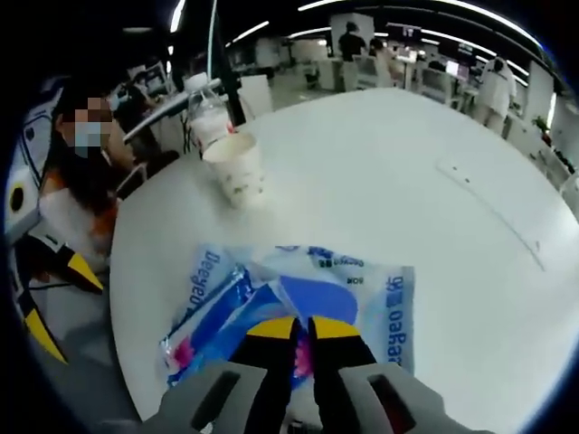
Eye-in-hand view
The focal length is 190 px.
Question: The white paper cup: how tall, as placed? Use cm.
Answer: It's 8.0 centimeters tall.

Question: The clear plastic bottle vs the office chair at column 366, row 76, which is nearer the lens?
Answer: The nearer one is the clear plastic bottle.

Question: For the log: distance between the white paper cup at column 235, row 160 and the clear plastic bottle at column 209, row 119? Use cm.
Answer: Close to 8.7 centimeters.

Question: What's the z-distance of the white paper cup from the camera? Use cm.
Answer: 17.8 centimeters or so.

